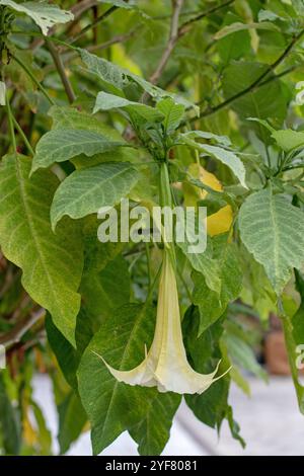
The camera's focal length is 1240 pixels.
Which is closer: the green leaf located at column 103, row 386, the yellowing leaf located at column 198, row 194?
green leaf
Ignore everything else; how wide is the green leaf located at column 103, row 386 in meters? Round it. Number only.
0.1
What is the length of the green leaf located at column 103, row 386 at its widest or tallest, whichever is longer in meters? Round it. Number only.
0.2
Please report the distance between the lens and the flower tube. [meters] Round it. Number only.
1.4
